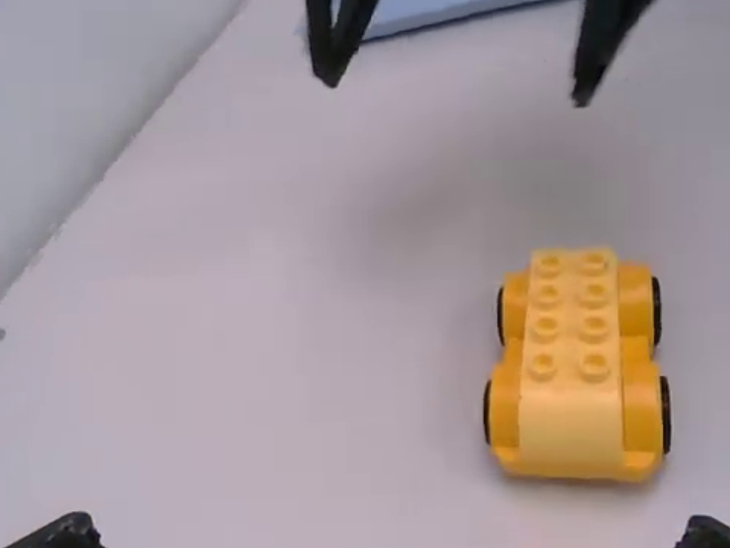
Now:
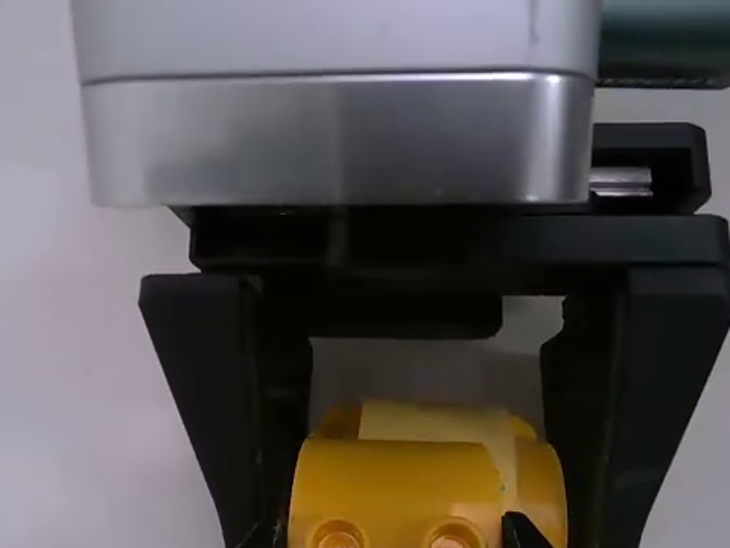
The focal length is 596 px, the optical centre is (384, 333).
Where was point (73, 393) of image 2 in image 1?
[395, 313]
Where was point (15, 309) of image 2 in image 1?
[353, 278]
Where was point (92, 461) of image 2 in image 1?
[412, 344]
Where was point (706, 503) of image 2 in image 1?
out of view
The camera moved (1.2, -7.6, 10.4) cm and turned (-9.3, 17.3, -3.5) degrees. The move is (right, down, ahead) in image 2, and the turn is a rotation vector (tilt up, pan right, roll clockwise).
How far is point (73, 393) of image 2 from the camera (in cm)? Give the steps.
Match in image 1: (395, 313)
Lens distortion: small
Without the rotation = (395, 313) rotated by (9.3, -17.3, 3.5) degrees = (213, 206)
Disparity in y = 206 − 393 = -187 px
Pixels from centre = 206 − 333 = -127 px
Depth = (focal length × move down − pixels from centre × move ahead) / disparity = (596 × (-7.6) − (-127) × 10.4) / (-187) = (-4529.6 − (-1320.8)) / (-187) = -3208.8 / (-187) = 17.2 cm
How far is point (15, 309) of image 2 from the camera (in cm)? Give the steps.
Match in image 1: (353, 278)
Lens distortion: small
Without the rotation = (353, 278) rotated by (9.3, -17.3, 3.5) degrees = (167, 163)
Disparity in x = 167 − 15 = 152 px
Pixels from centre = 167 − 384 = -217 px
Depth = (focal length × move right − pixels from centre × move ahead) / disparity = (596 × 1.2 − (-217) × 10.4) / 152 = (715.2 − (-2256.8)) / 152 = 2972 / 152 = 19.6 cm
